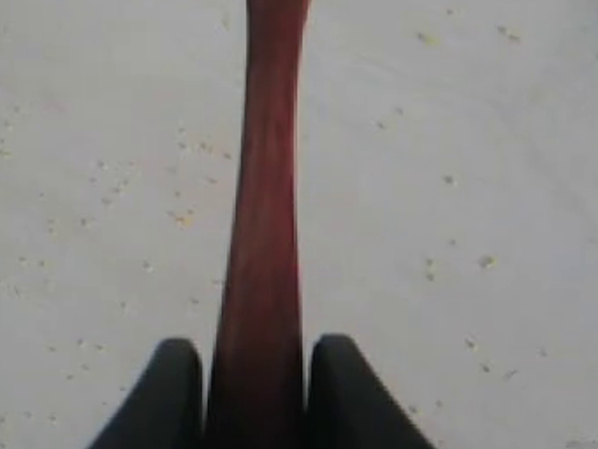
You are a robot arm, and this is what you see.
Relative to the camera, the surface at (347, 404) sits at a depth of 98 millimeters.
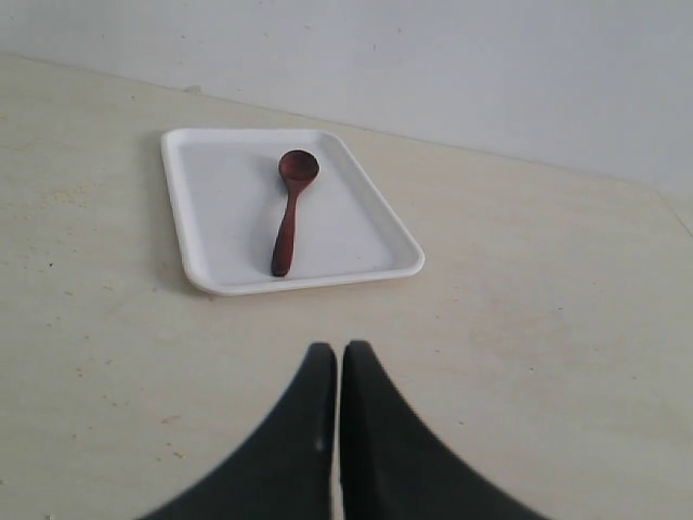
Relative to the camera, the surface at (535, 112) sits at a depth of 631 millimeters.
